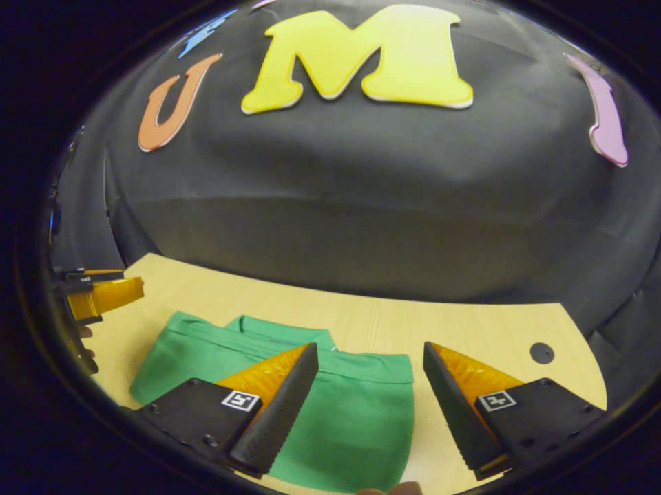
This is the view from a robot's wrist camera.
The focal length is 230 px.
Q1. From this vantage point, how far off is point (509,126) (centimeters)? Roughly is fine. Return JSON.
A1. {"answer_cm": 17}

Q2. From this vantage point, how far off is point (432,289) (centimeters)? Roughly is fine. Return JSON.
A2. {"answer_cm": 34}

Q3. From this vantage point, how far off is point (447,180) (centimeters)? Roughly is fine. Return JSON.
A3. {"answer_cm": 25}

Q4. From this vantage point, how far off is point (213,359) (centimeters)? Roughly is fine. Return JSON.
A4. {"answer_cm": 24}

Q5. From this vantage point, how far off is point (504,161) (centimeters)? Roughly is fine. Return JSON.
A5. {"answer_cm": 20}

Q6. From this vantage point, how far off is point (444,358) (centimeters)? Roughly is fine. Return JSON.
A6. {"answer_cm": 10}

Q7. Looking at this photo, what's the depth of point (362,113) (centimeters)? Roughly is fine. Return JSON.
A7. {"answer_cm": 24}

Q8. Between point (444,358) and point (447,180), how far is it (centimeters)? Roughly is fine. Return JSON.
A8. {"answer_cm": 24}

